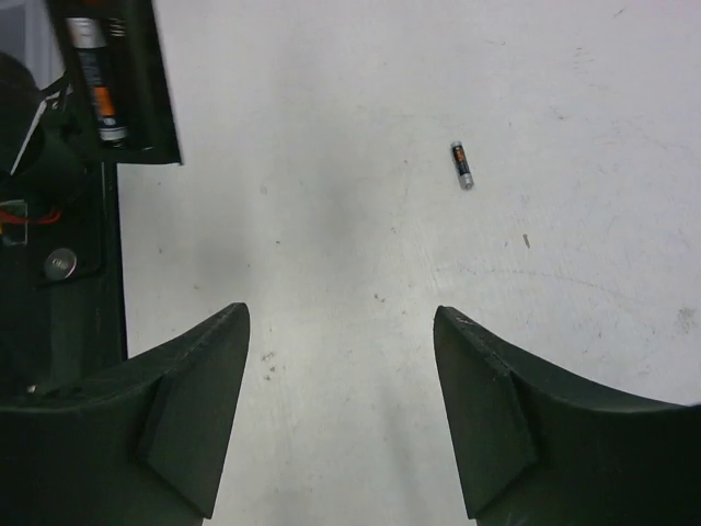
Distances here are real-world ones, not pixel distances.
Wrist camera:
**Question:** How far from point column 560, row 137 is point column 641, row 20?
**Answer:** 15.3 cm.

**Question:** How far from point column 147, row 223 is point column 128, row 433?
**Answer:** 36.6 cm.

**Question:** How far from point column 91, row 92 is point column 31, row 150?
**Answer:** 25.1 cm.

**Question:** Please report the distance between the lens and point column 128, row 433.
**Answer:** 6.7 cm.

